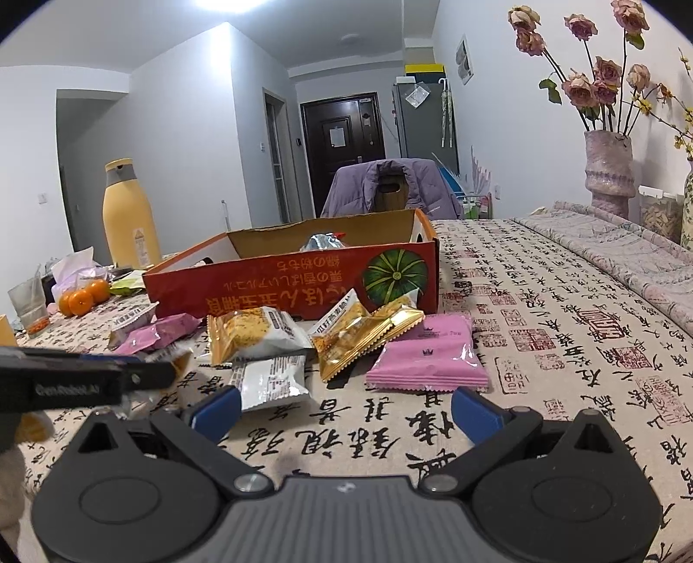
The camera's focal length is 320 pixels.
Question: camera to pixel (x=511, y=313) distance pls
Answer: Its depth is about 27.6 cm.

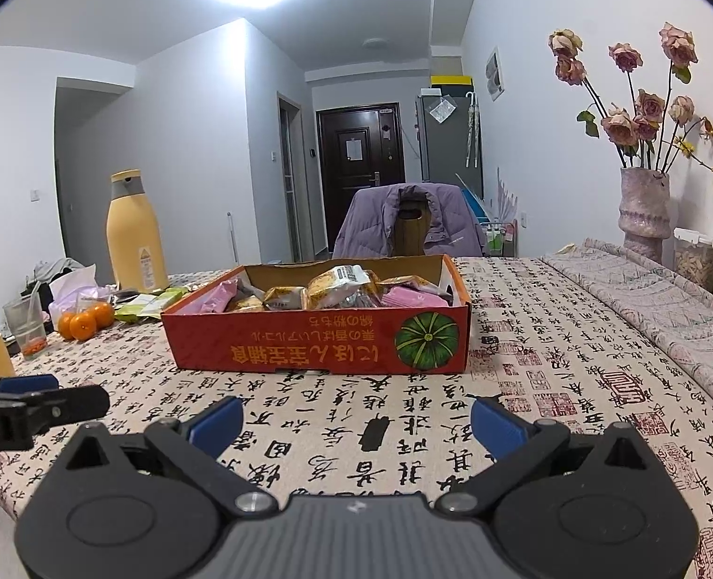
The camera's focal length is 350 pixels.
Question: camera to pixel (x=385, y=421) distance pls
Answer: Its depth is about 26.0 cm.

